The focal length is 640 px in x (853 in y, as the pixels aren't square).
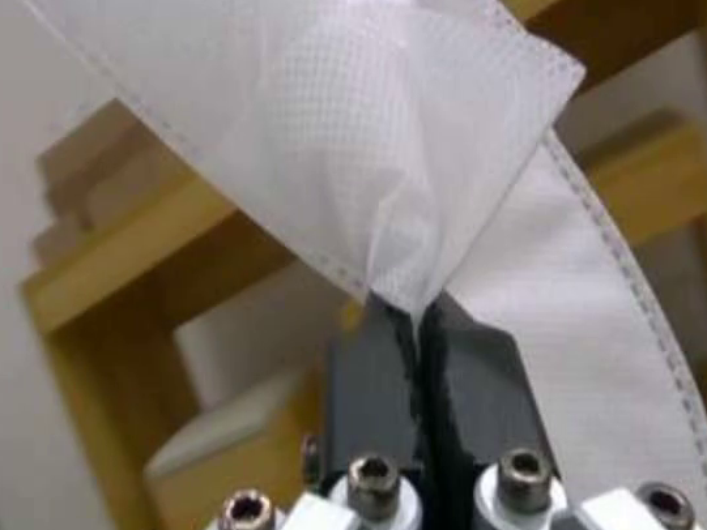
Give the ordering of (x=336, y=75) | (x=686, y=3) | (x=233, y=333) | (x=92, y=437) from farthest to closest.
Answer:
1. (x=233, y=333)
2. (x=92, y=437)
3. (x=686, y=3)
4. (x=336, y=75)

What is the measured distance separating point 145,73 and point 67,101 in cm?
188.0

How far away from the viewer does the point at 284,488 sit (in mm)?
1126

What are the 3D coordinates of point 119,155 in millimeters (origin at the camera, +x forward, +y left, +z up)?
(1324, 483, 168)

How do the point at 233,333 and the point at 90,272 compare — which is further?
the point at 233,333

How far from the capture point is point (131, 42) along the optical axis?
0.433 feet

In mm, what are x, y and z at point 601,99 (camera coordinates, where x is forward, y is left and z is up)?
(1355, -517, 258)

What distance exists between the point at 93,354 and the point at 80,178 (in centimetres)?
30.7

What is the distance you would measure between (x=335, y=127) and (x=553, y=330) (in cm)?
5.7

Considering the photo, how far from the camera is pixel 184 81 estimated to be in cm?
13.3

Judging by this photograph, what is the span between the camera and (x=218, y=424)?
1.199m

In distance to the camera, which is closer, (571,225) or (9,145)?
(571,225)

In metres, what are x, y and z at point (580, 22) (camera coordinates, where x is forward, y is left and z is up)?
(1.099, -0.382, 0.305)

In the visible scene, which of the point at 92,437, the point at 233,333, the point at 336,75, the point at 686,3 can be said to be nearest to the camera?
the point at 336,75

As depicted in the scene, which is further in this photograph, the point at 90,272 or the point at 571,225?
the point at 90,272

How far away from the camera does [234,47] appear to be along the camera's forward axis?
13.2 centimetres

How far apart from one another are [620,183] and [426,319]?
2.887 ft

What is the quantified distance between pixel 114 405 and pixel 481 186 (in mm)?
1477

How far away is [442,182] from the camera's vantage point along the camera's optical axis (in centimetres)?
13.1

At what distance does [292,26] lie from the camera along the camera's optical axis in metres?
0.131

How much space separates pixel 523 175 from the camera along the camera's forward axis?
0.456 ft

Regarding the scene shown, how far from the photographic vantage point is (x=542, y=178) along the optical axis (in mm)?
140

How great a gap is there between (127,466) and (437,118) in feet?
4.849
